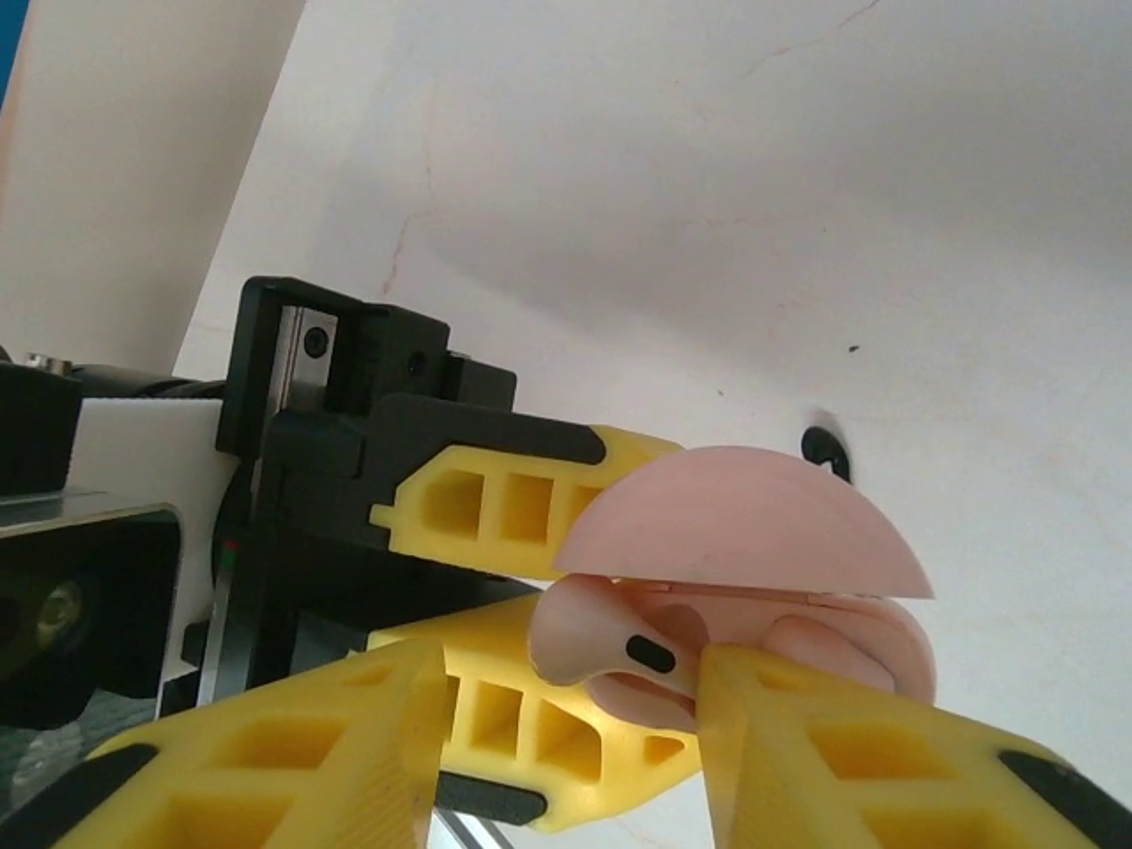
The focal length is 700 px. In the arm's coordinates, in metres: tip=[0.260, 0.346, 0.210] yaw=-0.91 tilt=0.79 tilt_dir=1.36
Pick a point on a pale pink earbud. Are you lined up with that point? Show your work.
Pale pink earbud: pixel (619, 648)
Going straight down, the gripper lands at: (572, 673)
Gap right in the picture ≈ 0.008 m
Gap up in the picture ≈ 0.004 m
Picture right, in the arm's axes = (cos(yaw), sin(yaw)) = (cos(-0.91), sin(-0.91)) = (0.614, -0.790)
Picture up, in the arm's axes = (-sin(yaw), cos(yaw)) = (0.790, 0.614)
Move = gap right · picture right + gap up · picture up = 0.008 · (0.614, -0.790) + 0.004 · (0.790, 0.614) = (0.008, -0.004) m
Target = tip + move = (0.260, 0.346) + (0.008, -0.004) = (0.268, 0.342) m
Length of the move = √(0.008² + (-0.004)²) = 0.009 m
Lined up (within 0.02 m)? 0.009 < 0.02, so yes
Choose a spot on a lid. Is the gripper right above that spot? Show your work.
Lid: pixel (743, 520)
Going straight down, the gripper lands at: (572, 673)
Gap right in the picture ≈ 0.025 m
Gap up in the picture ≈ 0.021 m
Picture right, in the arm's axes = (cos(yaw), sin(yaw)) = (cos(-0.91), sin(-0.91)) = (0.614, -0.790)
Picture up, in the arm's axes = (-sin(yaw), cos(yaw)) = (0.790, 0.614)
Move = gap right · picture right + gap up · picture up = 0.025 · (0.614, -0.790) + 0.021 · (0.790, 0.614) = (0.032, -0.007) m
Target = tip + move = (0.260, 0.346) + (0.032, -0.007) = (0.292, 0.339) m
Length of the move = √(0.032² + (-0.007)²) = 0.033 m
Lined up (within 0.02 m)? 0.033 ≥ 0.02, so no
